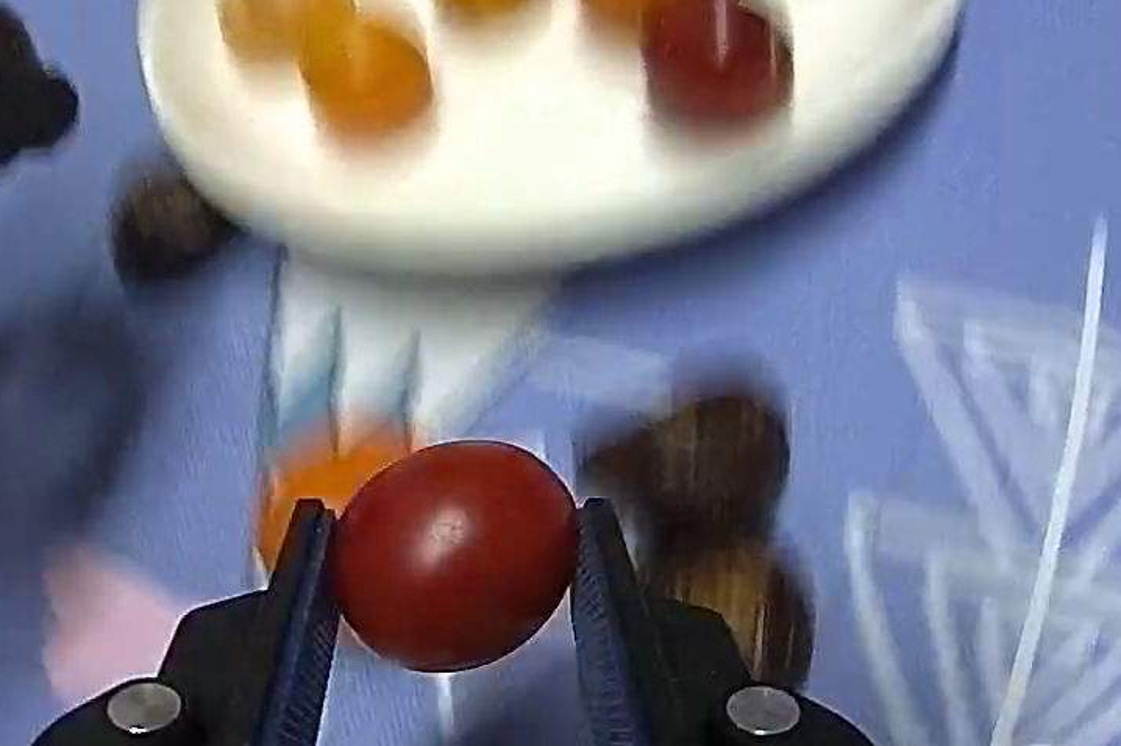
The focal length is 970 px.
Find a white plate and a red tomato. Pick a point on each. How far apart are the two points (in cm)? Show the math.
White plate: pixel (542, 156), depth ≈ 25.1 cm
Red tomato: pixel (455, 550), depth ≈ 10.9 cm
Offset across the image ≈ 6.8 cm
Depth offset = 25.1 - 10.9 = 14.2 cm
Total distance = sqrt(offset across the image^2 + depth offset^2) = sqrt(6.8^2 + 14.2^2) = 15.7 cm
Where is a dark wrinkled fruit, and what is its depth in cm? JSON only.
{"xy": [169, 227], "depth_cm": 26.2}
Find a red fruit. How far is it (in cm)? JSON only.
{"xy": [715, 56], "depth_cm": 21.2}
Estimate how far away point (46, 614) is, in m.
0.23
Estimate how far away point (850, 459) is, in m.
0.19
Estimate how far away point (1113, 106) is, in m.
0.21
